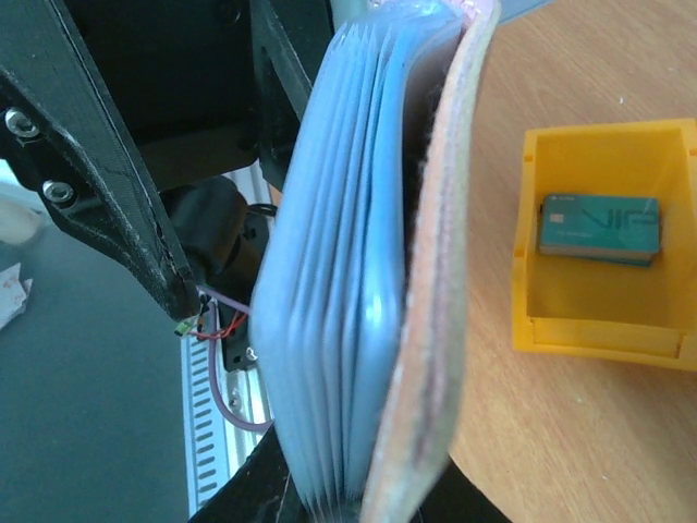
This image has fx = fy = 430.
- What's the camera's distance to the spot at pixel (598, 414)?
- Approx. 30.9 centimetres.
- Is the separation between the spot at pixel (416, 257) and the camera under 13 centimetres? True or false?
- True.
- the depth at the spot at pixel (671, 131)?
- Approx. 32.0 centimetres.
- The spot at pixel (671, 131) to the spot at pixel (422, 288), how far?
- Approx. 36.4 centimetres.
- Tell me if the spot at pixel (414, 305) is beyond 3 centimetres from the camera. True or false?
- True.
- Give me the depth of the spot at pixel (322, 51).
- Approx. 10.9 centimetres.
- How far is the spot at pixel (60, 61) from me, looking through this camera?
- Approx. 8.5 centimetres.
